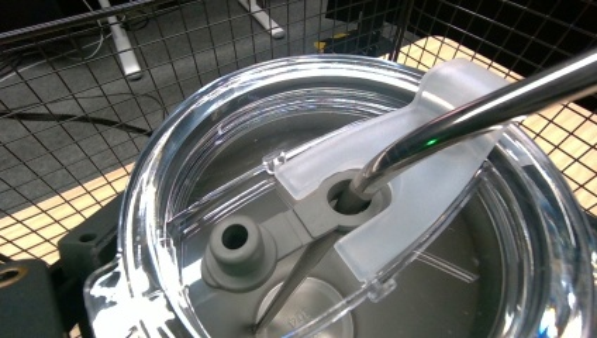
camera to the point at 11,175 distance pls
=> 109.4 cm
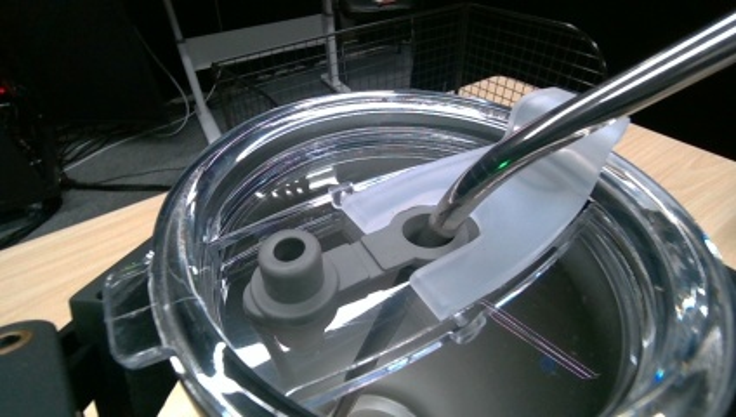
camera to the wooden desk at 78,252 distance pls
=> 38.8 cm
